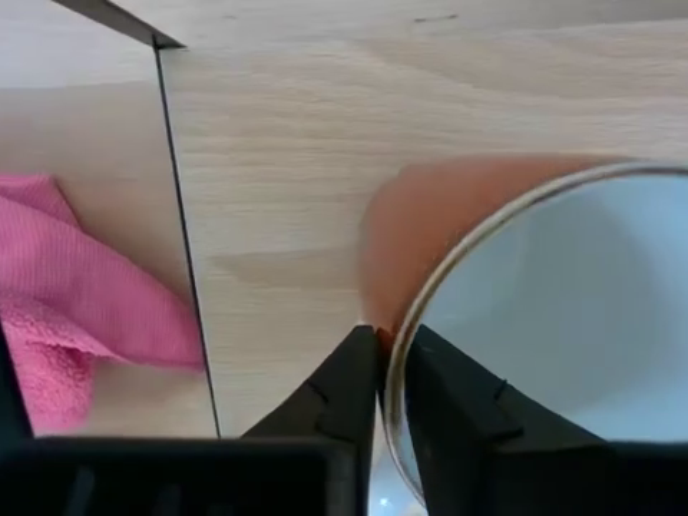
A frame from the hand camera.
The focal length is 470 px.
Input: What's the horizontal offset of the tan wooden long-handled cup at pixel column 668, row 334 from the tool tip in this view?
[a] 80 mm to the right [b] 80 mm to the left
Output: a
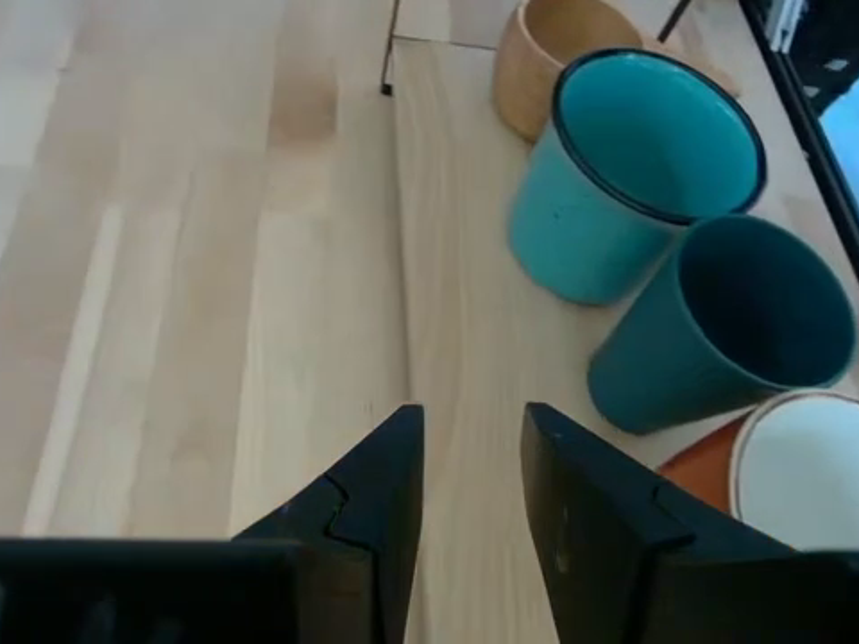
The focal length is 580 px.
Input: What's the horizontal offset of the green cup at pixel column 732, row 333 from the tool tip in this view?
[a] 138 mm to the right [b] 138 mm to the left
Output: a
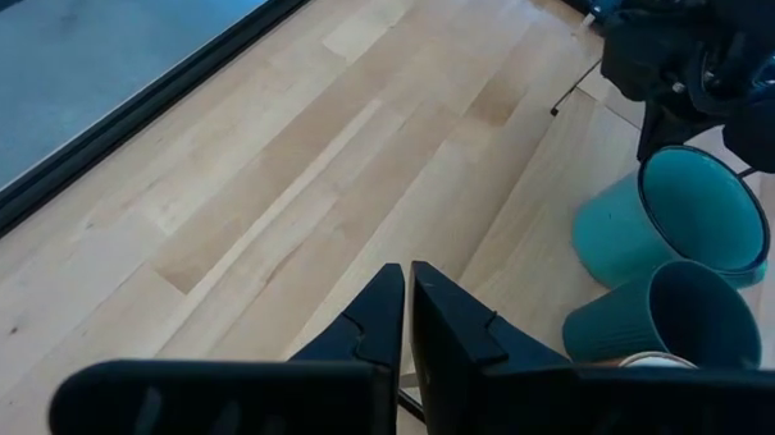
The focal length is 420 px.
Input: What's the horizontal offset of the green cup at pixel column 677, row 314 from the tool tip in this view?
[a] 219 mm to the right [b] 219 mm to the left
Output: a
